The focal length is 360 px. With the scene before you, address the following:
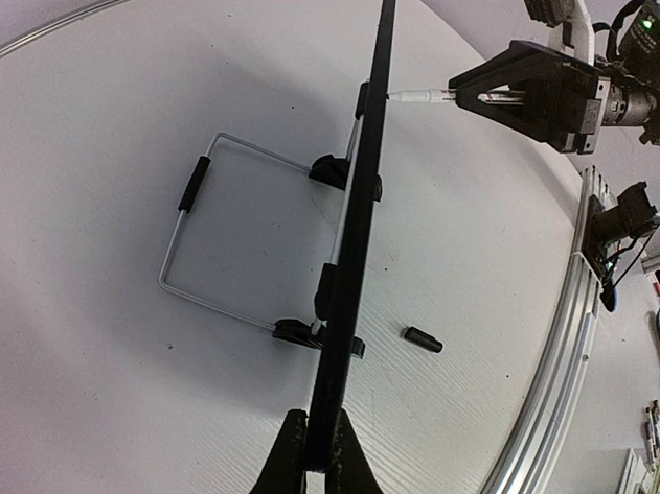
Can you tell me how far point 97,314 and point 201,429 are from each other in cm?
11.6

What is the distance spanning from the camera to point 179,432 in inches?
8.74

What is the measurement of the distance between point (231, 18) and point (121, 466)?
0.503 metres

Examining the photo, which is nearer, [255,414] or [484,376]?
[255,414]

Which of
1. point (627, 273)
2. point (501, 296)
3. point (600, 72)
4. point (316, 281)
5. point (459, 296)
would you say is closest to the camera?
point (600, 72)

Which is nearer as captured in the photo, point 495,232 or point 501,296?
point 501,296

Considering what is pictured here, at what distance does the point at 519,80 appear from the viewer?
0.208 metres

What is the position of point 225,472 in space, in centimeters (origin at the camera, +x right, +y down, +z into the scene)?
(-7.8, 17.1, 22.4)

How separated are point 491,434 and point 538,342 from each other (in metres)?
0.149

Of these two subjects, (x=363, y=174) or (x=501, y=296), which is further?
(x=501, y=296)

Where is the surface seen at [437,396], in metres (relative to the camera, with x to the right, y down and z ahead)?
(0.106, 0.147, 0.319)

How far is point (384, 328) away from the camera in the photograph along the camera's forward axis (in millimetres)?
322

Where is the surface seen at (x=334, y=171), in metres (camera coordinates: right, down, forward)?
(0.004, -0.074, 0.346)

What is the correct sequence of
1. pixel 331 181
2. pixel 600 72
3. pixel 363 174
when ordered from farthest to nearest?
pixel 331 181 > pixel 600 72 > pixel 363 174

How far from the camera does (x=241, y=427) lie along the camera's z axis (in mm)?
242

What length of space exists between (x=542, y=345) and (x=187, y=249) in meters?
0.443

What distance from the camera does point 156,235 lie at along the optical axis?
0.266 m

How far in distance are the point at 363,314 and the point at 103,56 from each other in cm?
38.9

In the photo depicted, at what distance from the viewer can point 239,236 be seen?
0.296 metres

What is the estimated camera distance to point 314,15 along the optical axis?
458 millimetres

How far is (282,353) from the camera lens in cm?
27.7

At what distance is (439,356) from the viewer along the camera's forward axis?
335mm

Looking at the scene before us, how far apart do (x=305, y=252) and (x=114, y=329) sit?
0.573 ft
